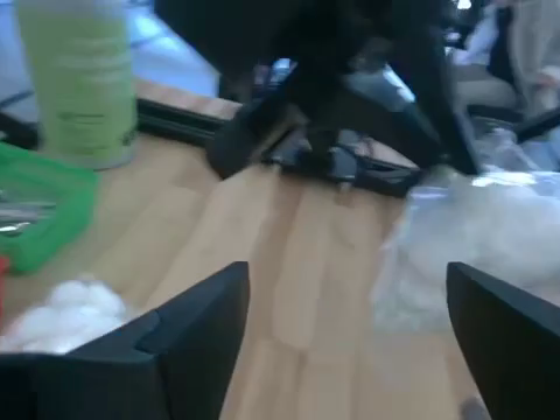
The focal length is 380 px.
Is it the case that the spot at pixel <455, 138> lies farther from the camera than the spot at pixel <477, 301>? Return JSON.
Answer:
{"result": true}
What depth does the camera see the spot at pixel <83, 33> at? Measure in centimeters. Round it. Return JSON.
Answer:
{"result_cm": 42}
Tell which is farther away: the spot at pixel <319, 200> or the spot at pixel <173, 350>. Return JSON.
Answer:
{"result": "spot at pixel <319, 200>"}
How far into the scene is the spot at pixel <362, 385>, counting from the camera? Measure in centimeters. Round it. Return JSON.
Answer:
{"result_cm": 32}
